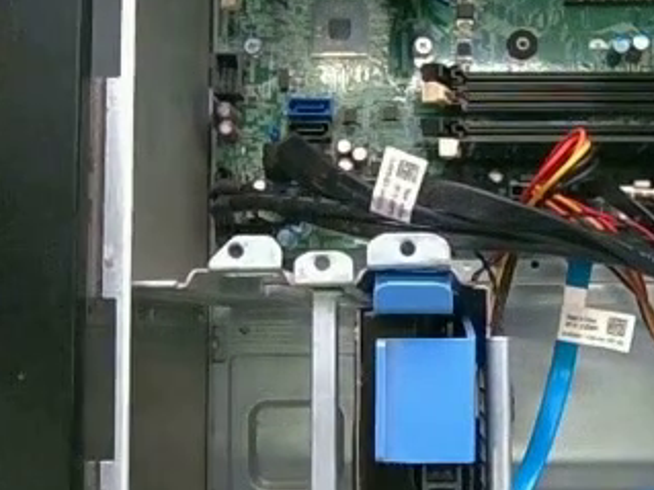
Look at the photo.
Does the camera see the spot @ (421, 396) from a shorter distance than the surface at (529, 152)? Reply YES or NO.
YES
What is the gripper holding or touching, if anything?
No gripper can be seen in the photo, and nothing is visibly being held.
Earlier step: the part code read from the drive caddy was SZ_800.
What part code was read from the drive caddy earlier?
SZ_800
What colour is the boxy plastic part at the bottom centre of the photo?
Bright blue
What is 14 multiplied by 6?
14 multiplied by 6 is 84.
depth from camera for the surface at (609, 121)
About 30.0 centimeters
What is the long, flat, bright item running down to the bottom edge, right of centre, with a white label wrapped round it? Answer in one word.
Cable
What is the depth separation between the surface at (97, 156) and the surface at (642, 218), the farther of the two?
About 8.6 centimeters
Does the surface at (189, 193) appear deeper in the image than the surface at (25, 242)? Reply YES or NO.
YES
